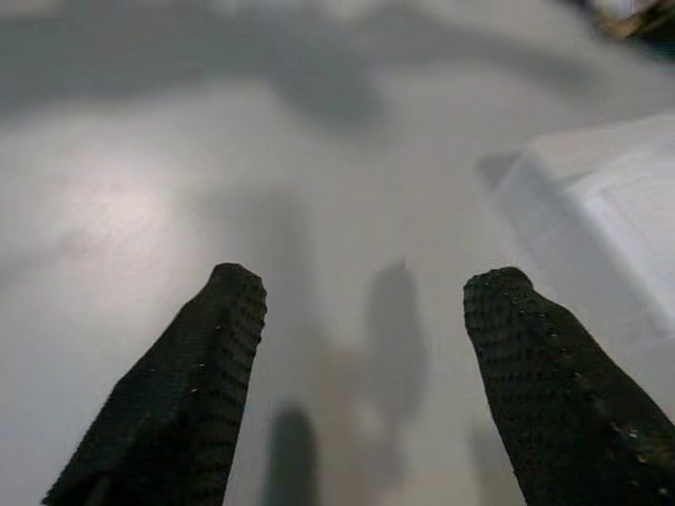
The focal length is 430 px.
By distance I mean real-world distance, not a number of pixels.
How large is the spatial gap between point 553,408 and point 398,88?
18.4cm

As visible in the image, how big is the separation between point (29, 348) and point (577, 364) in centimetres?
14.4

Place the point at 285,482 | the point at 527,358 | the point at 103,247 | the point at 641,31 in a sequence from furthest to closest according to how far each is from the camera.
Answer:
the point at 641,31, the point at 103,247, the point at 285,482, the point at 527,358

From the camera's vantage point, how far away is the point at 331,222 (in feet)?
0.551

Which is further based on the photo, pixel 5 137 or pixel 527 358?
pixel 5 137

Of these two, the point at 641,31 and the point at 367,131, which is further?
the point at 641,31

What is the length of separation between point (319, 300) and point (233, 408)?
0.244 feet

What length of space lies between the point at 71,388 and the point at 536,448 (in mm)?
123

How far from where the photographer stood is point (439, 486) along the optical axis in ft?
0.415

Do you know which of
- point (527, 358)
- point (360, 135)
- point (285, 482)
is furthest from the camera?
point (360, 135)

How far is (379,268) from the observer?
161mm

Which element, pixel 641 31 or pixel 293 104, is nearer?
pixel 293 104

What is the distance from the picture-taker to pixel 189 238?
0.504 feet

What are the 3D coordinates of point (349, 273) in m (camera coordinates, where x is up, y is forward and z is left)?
(-0.010, 0.158, -0.004)

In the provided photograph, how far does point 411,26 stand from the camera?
0.804ft

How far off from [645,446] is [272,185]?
0.145m

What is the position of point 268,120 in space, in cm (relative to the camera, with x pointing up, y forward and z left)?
(5.7, 19.0, 3.1)

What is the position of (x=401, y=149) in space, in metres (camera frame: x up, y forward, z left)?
(0.045, 0.195, -0.029)

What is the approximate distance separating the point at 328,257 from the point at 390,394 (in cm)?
5.3

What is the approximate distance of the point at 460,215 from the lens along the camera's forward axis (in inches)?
7.12

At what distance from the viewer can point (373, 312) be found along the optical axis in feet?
0.496

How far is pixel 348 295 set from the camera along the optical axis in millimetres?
153

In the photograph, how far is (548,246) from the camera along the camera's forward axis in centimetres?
17.8
